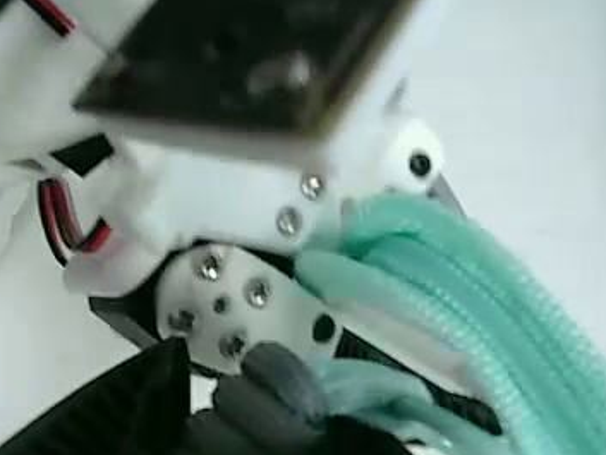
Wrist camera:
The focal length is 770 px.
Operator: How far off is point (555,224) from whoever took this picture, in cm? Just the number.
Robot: 42.3
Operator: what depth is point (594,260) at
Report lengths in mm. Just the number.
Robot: 426
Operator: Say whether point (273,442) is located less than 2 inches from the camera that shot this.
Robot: no
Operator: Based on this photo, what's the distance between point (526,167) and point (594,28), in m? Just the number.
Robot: 0.119
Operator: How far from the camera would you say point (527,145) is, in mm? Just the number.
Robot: 433
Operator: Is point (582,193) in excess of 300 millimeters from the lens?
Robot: yes
